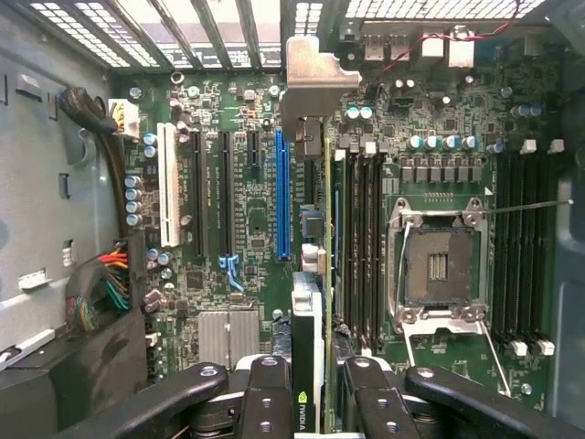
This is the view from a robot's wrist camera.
Out of the gpu at (x=310, y=319) and the CPU socket at (x=437, y=266), which is closer in?
The gpu
